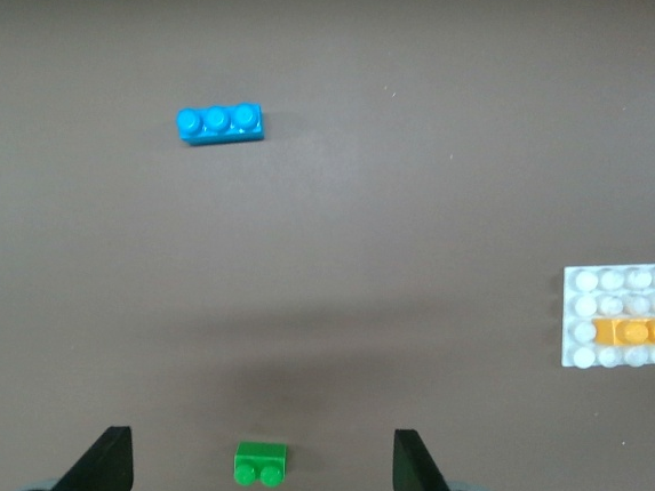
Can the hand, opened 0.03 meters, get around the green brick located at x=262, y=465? No.
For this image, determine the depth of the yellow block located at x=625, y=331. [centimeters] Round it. About 52 centimeters from the camera.
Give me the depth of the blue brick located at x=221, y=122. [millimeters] Estimated at 490 millimeters.
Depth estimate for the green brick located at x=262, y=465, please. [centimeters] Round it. Close to 54 centimeters.
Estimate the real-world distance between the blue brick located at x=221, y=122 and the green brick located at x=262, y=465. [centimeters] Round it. It comes to 41 centimeters.
